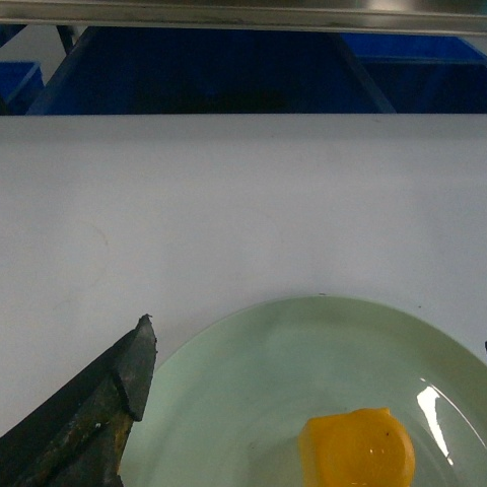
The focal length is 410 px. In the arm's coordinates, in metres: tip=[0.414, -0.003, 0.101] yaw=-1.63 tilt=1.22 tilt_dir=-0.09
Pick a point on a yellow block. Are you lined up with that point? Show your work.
Yellow block: pixel (356, 462)
Going straight down, the gripper lands at: (292, 445)
Offset right in the image ≈ 0.015 m
Offset up in the image ≈ -0.017 m
Image right, in the arm's axes = (cos(yaw), sin(yaw)) = (cos(-1.63), sin(-1.63)) = (-0.059, -0.998)
Image up, in the arm's axes = (-sin(yaw), cos(yaw)) = (0.998, -0.059)
Move = offset right × image right + offset up × image up = 0.015 × (-0.059, -0.998) + (-0.017) × (0.998, -0.059) = (-0.018, -0.014) m
Goal = tip + move = (0.414, -0.003) + (-0.018, -0.014) = (0.396, -0.017) m
Distance to move = √((-0.018)² + (-0.014)²) = 0.023 m
Lined up (within 0.02 m)? 0.023 ≥ 0.02, so no
